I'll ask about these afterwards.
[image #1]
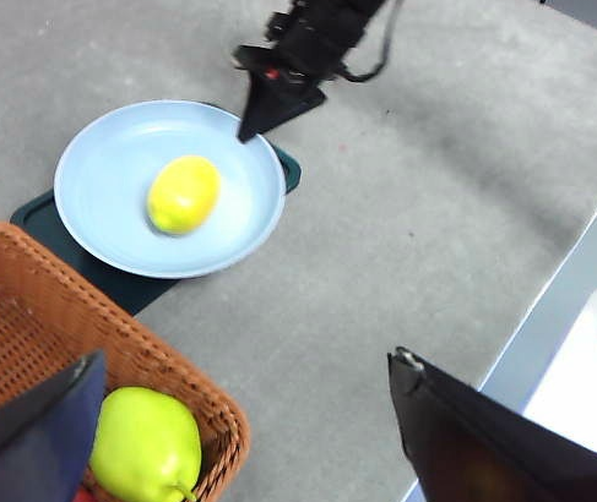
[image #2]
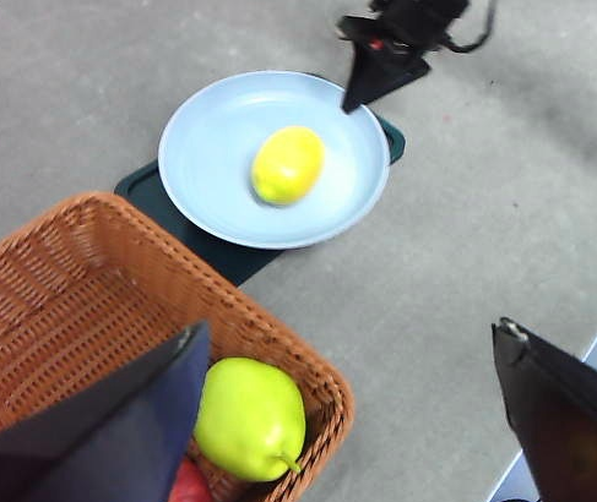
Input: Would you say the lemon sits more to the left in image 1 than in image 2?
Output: yes
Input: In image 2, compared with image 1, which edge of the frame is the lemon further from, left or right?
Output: left
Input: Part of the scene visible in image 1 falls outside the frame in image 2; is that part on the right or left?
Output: right
